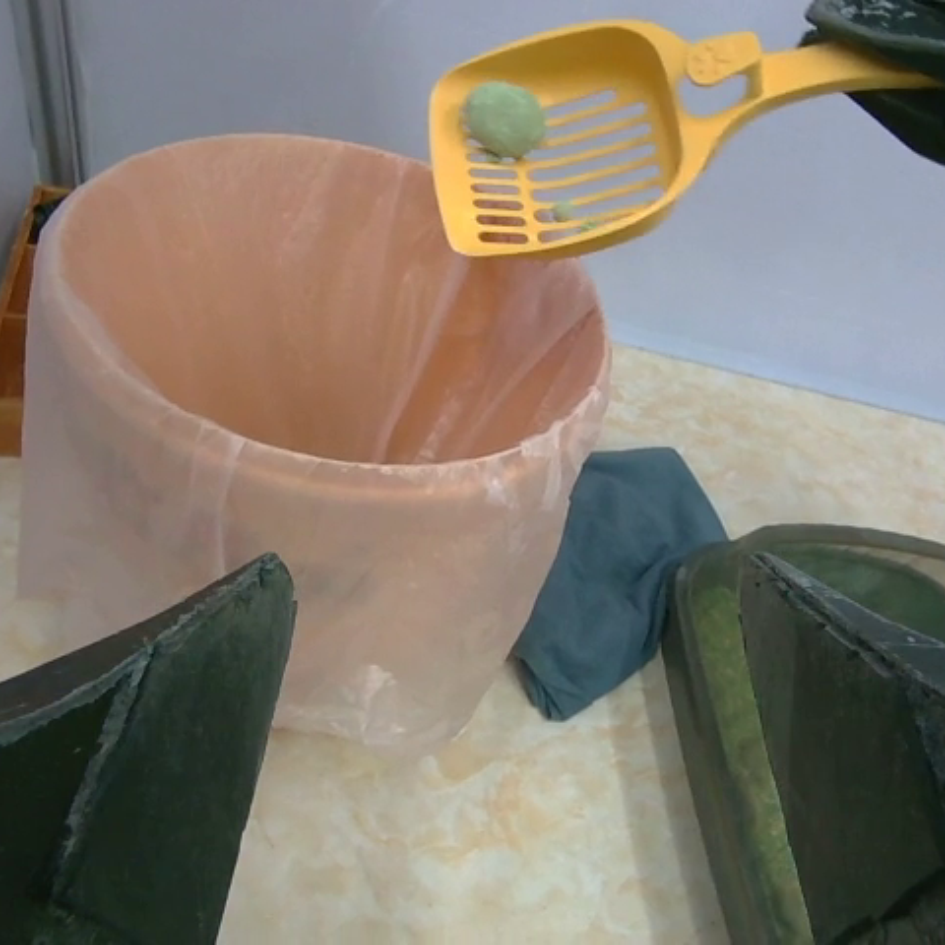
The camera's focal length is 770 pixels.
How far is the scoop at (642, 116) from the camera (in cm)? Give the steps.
Real span: about 17.2 cm
Endpoints: (435, 186), (846, 49)
Span in the image = sqrt((846 - 435)^2 + (186 - 49)^2) = 433 px
Distance = focal length * real span / span in the image = 770 * 17.2 / 433 = 30.6 cm
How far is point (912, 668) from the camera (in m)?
0.088
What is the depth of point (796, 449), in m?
0.774
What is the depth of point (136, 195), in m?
0.338
